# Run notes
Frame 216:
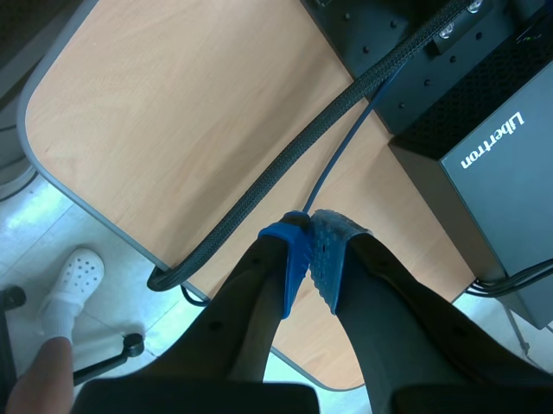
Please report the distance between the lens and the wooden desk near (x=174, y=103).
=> 27.0 cm
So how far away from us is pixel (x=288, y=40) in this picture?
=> 27.3 cm
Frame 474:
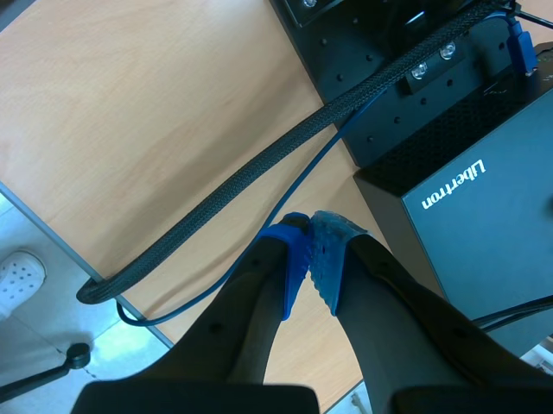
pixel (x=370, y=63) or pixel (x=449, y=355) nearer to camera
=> pixel (x=449, y=355)
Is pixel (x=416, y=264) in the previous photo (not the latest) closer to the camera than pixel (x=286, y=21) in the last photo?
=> no
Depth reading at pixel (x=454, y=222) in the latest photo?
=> 26.8 cm
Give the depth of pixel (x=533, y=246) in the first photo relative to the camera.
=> 30.9 cm
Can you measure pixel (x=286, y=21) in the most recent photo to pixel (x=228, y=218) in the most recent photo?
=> 16.4 cm
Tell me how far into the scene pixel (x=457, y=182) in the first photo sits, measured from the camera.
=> 26.5 cm
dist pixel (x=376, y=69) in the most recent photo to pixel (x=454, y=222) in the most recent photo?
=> 14.2 cm
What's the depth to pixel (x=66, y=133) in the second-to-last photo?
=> 25.9 cm
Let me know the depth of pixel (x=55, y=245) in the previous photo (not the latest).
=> 98.3 cm
